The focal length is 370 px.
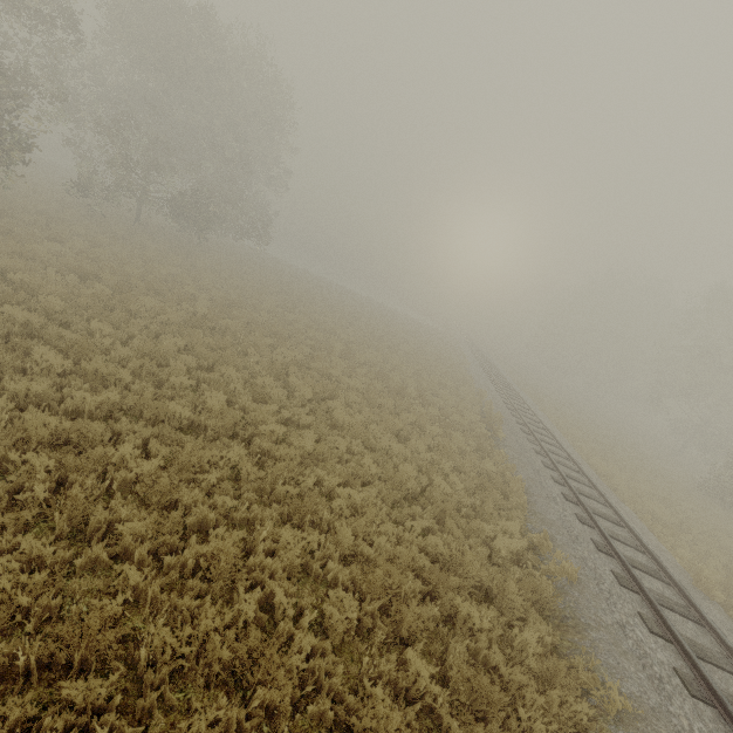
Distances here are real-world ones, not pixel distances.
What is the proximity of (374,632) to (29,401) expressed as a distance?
7.24 m

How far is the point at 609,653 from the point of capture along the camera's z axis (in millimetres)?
6773

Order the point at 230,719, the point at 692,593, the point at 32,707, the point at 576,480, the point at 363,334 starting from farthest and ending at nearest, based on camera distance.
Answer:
the point at 363,334 > the point at 576,480 > the point at 692,593 > the point at 230,719 > the point at 32,707

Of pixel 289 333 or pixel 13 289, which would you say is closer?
pixel 13 289

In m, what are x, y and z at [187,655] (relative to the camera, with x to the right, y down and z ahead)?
(-2.00, 3.24, 4.21)

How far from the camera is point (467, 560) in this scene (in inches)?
289

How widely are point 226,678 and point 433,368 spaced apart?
21675 mm

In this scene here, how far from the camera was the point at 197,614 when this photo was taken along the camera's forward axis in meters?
4.75

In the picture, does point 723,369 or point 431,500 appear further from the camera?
point 723,369

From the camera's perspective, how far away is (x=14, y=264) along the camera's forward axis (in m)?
11.5

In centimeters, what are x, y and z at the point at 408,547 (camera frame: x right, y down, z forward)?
(84, 368, 764)

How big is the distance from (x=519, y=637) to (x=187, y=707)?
16.4ft

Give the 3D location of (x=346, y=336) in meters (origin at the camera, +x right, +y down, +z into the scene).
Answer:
(-1.22, -1.76, 22.17)

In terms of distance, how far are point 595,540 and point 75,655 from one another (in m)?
11.4

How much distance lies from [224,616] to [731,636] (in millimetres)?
11851

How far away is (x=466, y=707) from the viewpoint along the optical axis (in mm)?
4775

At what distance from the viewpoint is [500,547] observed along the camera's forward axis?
8.50 m

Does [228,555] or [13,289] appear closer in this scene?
[228,555]

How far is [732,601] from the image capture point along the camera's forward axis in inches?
442

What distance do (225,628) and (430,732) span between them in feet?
9.64

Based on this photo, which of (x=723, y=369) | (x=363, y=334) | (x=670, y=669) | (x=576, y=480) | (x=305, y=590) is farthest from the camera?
(x=723, y=369)

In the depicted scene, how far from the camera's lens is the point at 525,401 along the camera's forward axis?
2533 cm

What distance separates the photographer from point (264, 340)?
1522 centimetres
